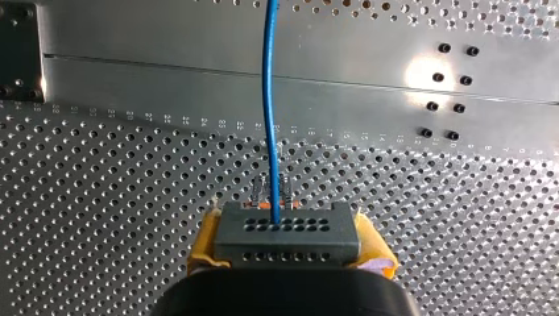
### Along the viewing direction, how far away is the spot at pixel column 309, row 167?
approximately 45.6 centimetres

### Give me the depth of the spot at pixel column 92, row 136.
approximately 44.2 centimetres

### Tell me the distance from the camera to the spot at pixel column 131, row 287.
approximately 49.9 centimetres

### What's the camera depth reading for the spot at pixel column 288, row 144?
approximately 44.6 centimetres

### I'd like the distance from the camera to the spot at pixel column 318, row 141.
approximately 44.6 centimetres

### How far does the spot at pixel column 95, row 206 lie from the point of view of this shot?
approximately 46.5 centimetres

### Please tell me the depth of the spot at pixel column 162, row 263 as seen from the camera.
approximately 49.0 centimetres

